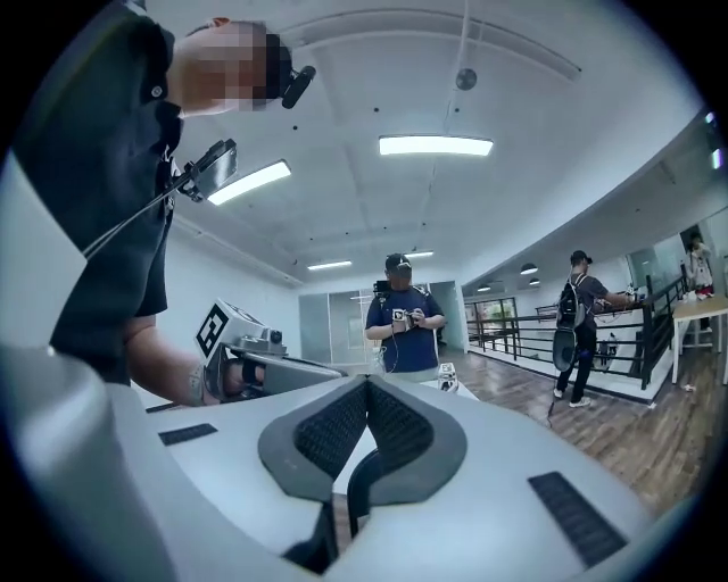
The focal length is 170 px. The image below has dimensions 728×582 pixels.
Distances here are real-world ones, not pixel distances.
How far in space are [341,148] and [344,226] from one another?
2.089 metres

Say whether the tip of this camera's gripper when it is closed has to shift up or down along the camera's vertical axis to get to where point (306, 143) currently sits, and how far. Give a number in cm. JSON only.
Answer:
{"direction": "up", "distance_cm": 213.5}

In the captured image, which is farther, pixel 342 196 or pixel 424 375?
pixel 342 196

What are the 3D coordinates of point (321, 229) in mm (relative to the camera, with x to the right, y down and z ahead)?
(-1184, -1545, 4097)

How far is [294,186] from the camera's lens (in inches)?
106.49

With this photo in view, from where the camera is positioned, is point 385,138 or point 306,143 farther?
point 306,143

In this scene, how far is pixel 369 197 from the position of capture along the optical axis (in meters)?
3.188

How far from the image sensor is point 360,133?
6.173 feet

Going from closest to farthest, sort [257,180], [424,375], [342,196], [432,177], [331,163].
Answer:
1. [424,375]
2. [257,180]
3. [331,163]
4. [432,177]
5. [342,196]

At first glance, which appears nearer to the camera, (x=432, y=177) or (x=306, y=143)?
(x=306, y=143)

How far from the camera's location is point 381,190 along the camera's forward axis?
3.025m

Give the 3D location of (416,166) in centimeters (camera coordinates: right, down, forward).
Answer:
(80.7, -208.6, 247.3)

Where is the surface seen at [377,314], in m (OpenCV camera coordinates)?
(0.071, 0.199, 1.437)

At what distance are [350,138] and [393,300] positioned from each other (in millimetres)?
2325

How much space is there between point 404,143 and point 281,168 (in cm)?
125.8

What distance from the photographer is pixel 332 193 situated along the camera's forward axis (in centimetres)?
301.7

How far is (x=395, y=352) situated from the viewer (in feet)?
4.226

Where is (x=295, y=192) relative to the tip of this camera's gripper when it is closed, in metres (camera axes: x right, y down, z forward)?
(-1.375, -1.899, 2.739)

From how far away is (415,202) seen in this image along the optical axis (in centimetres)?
338.1

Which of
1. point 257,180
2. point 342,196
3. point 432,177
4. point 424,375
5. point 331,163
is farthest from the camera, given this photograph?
point 342,196

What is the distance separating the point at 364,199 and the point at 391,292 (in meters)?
2.600

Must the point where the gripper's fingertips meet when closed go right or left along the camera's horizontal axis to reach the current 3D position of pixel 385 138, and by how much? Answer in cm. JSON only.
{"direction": "right", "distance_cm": 15.6}

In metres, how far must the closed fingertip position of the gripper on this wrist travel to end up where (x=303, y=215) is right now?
4.090

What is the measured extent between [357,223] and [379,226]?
572 millimetres

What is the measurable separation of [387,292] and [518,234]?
9.317 ft

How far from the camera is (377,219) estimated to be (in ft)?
12.936

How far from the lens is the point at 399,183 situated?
9.411 ft
